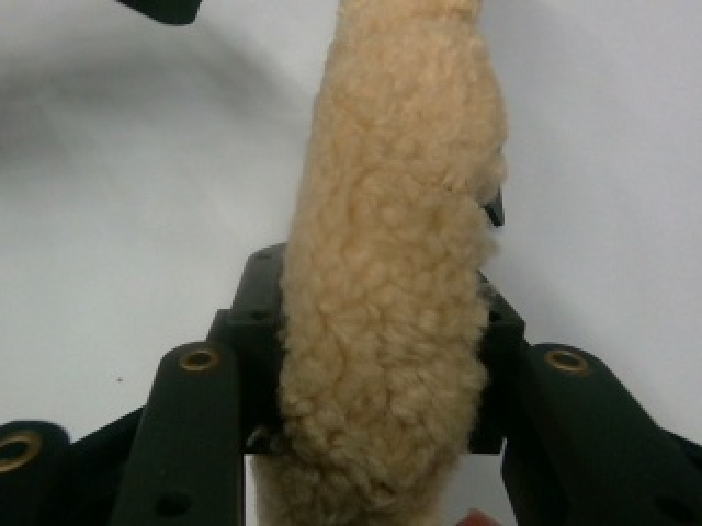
### What's the depth to point <667, 417>? Answer in inches.
about 6.9 inches

### quick check: point <288, 106> or point <376, 443> closer to cam?
point <376, 443>

### Can you see the fleece? Return a boolean.
true

